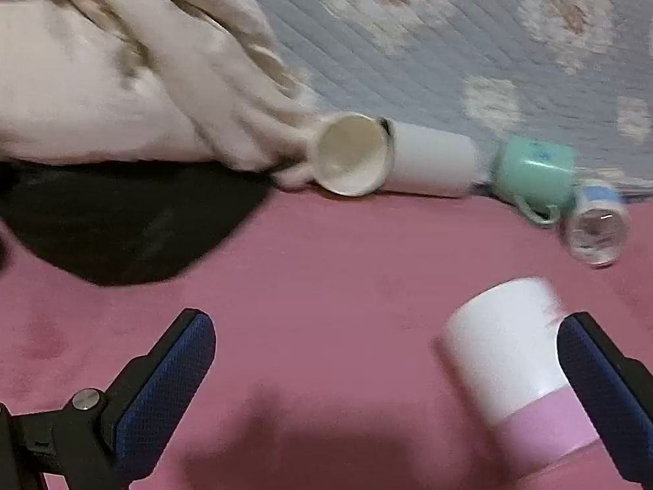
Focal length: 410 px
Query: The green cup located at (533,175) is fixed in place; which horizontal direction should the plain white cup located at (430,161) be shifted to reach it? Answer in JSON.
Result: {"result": "right"}
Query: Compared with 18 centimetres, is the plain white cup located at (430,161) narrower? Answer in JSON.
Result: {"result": true}
